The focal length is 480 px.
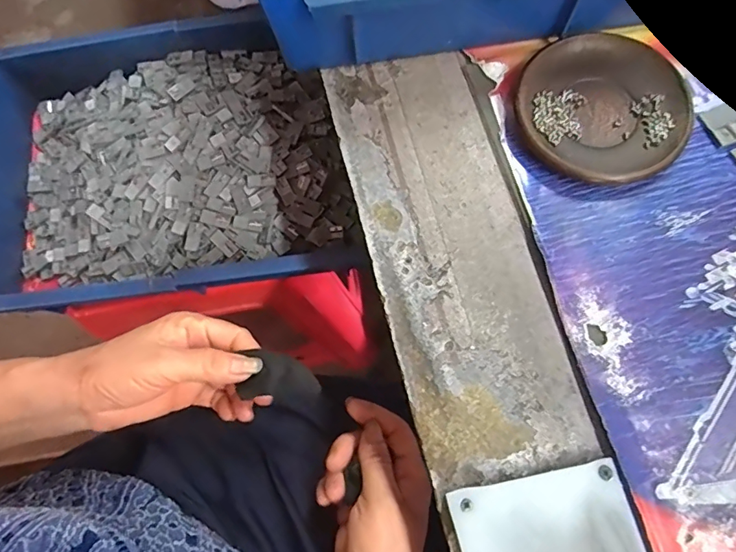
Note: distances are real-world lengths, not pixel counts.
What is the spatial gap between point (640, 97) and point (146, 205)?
17.14 inches

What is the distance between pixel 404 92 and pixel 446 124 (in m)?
0.041

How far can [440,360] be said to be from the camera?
0.970 feet

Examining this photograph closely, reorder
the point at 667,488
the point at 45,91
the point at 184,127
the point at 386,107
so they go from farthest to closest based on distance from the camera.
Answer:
1. the point at 45,91
2. the point at 184,127
3. the point at 386,107
4. the point at 667,488

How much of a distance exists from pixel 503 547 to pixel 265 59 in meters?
0.512

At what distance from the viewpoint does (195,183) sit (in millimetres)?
478

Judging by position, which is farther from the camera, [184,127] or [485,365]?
[184,127]

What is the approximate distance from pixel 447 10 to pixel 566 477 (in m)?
0.292

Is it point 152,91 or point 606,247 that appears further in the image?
point 152,91

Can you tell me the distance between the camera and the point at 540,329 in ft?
0.977

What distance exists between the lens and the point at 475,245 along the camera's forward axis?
317 mm

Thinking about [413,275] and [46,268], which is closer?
[413,275]

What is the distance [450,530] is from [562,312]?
14.3 centimetres

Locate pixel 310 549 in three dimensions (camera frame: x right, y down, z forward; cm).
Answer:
(-4.3, 20.5, 36.1)

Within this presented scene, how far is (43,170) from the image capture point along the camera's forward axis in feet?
1.790

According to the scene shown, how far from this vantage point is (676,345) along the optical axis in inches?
11.36

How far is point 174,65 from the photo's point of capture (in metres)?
0.530

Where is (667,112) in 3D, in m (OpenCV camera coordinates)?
(0.202, -0.111, 0.325)

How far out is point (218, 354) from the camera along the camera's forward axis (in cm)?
31.7

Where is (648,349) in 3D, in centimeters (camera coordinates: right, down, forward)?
(16.8, 4.4, 28.8)

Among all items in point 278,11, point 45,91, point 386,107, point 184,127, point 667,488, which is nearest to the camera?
point 667,488

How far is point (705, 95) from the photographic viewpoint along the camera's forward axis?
33.9 cm

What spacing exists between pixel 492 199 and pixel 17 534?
33.4 cm
